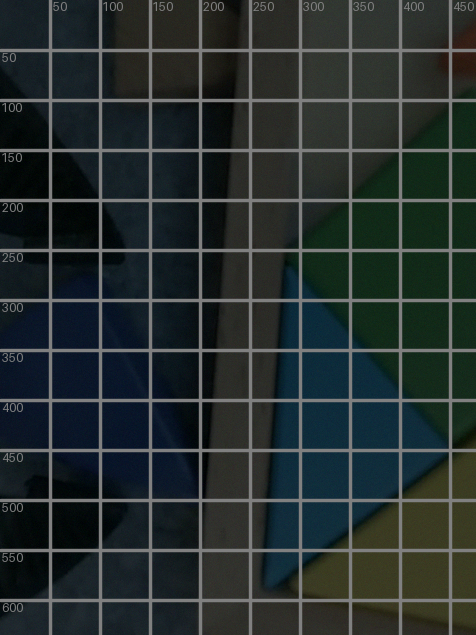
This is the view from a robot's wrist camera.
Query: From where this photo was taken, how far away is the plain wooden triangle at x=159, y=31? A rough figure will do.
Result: Roughly 4 inches.
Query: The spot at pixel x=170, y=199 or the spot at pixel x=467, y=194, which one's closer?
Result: The spot at pixel x=467, y=194.
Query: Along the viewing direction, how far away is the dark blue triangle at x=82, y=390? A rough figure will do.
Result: Roughly 4 inches.
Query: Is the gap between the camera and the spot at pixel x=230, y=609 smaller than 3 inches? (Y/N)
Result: N.
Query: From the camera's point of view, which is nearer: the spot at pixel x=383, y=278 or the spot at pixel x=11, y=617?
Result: The spot at pixel x=383, y=278.
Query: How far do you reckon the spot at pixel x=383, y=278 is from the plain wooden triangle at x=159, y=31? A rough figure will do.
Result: Roughly 2 inches.
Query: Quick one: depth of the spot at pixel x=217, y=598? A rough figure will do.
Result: Roughly 4 inches.
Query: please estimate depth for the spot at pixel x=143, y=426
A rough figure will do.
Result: Roughly 4 inches.
